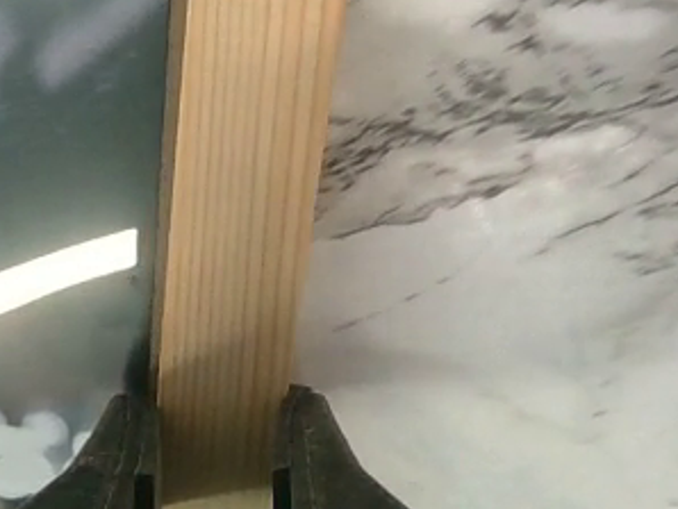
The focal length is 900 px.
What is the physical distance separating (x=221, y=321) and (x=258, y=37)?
0.042 m

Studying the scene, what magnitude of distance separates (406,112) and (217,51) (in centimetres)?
3.5

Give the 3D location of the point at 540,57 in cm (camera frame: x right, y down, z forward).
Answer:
(3.0, -2.9, 13.8)

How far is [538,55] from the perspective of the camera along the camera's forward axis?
138mm

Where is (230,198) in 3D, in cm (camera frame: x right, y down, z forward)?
(-1.5, -0.8, 12.6)

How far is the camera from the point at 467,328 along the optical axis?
0.511ft

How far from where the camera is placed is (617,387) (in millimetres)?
161

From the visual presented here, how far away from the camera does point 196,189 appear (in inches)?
4.92

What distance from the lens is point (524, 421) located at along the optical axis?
0.163 metres

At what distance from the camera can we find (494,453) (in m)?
0.166

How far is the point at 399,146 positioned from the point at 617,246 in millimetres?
40

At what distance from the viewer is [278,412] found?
0.137 metres

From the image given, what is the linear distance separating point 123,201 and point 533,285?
69 millimetres

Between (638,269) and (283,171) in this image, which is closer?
(283,171)

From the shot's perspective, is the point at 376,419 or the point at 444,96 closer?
the point at 444,96

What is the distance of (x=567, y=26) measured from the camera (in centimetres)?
13.7

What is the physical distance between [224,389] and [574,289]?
0.202 ft

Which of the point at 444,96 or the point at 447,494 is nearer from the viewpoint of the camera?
the point at 444,96

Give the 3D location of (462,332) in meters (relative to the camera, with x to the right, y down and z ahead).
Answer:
(0.021, 0.014, 0.156)

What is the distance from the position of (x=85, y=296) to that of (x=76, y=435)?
1.08 inches

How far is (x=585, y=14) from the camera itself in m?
0.136
